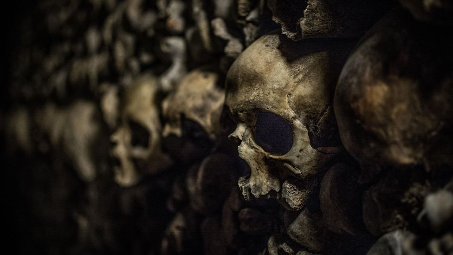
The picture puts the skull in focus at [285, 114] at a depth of 631 millimetres.
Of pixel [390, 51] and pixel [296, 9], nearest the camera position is pixel [390, 51].
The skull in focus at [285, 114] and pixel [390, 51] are 133 millimetres apart.
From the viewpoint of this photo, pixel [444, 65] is 521 millimetres away.
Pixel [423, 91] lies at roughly 526 millimetres from the camera.
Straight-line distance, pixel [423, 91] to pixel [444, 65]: 26 millimetres.
